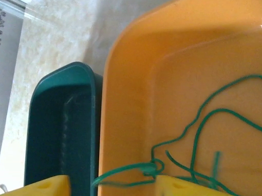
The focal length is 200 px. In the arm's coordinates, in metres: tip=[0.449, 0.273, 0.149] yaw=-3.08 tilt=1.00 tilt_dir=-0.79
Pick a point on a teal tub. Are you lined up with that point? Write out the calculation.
Teal tub: at (59, 122)
Where the gripper would land, going straight down: (213, 172)
Error right in the image ≈ -0.239 m
Error up in the image ≈ 0.073 m
Image right, in the arm's axes = (cos(yaw), sin(yaw)) = (cos(-3.08), sin(-3.08)) = (-0.998, -0.062)
Image up, in the arm's axes = (-sin(yaw), cos(yaw)) = (0.062, -0.998)
Move = error right * image right + error up * image up = -0.239 * (-0.998, -0.062) + 0.073 * (0.062, -0.998) = (0.243, -0.058) m
New position = tip + move = (0.449, 0.273) + (0.243, -0.058) = (0.692, 0.215) m
Length of the move = sqrt(0.243^2 + (-0.058)^2) = 0.250 m
Lined up (within 0.02 m)? 0.250 >= 0.02, so no
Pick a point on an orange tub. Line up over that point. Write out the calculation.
Orange tub: at (123, 76)
Where the gripper would land, going straight down: (213, 172)
Error right in the image ≈ -0.063 m
Error up in the image ≈ 0.097 m
Image right, in the arm's axes = (cos(yaw), sin(yaw)) = (cos(-3.08), sin(-3.08)) = (-0.998, -0.062)
Image up, in the arm's axes = (-sin(yaw), cos(yaw)) = (0.062, -0.998)
Move = error right * image right + error up * image up = -0.063 * (-0.998, -0.062) + 0.097 * (0.062, -0.998) = (0.069, -0.093) m
New position = tip + move = (0.449, 0.273) + (0.069, -0.093) = (0.518, 0.180) m
Length of the move = sqrt(0.069^2 + (-0.093)^2) = 0.116 m
Lined up before the move (within 0.02 m)? 0.116 >= 0.02, so no
